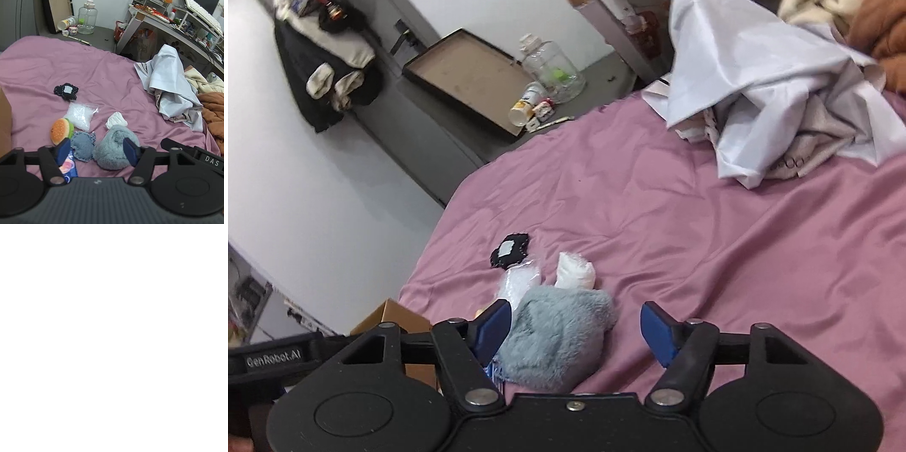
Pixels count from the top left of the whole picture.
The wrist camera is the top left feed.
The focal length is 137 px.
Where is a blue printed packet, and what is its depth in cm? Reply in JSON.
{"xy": [68, 166], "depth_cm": 23.5}
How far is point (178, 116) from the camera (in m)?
0.411
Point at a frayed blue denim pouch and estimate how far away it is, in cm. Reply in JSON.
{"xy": [83, 146], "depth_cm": 26.9}
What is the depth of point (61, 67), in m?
0.444
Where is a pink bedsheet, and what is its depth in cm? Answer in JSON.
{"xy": [65, 62], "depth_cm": 46.6}
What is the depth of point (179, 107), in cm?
38.3
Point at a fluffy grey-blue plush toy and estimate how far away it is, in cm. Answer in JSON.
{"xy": [113, 148], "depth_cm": 23.8}
